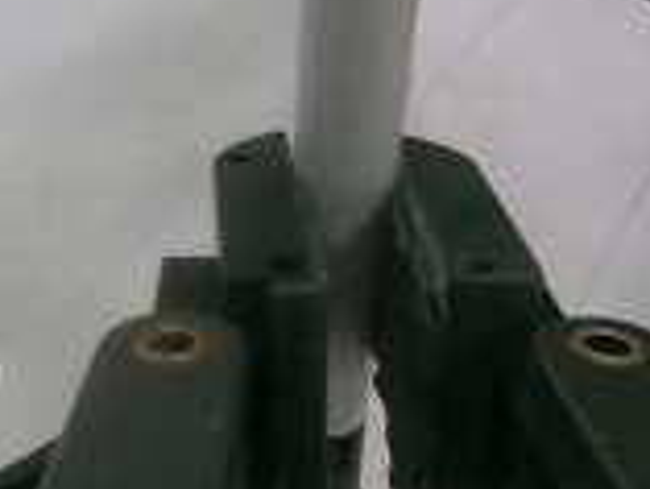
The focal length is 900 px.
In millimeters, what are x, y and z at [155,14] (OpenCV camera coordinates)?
(-45, -60, 239)

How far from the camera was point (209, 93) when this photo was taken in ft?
0.813

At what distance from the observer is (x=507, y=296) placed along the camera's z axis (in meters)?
0.086

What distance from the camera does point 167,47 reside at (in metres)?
0.240

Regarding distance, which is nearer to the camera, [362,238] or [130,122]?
[362,238]

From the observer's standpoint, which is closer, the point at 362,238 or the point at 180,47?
the point at 362,238

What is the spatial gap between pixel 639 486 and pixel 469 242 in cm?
3.3

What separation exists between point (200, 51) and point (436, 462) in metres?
0.179

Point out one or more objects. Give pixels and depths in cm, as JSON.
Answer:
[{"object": "marker", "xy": [362, 113], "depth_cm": 9.6}]

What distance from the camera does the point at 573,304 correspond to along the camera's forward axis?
1.028 feet

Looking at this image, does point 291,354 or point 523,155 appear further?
point 523,155

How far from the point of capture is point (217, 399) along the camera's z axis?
0.071 m

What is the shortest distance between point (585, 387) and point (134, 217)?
163 mm

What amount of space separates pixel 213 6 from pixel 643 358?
0.200 metres

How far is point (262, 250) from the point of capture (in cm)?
8.8

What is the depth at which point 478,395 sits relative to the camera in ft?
0.293

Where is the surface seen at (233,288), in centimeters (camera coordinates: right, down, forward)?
(-0.9, 0.4, 8.4)

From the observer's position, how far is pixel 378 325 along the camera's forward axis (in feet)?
0.353
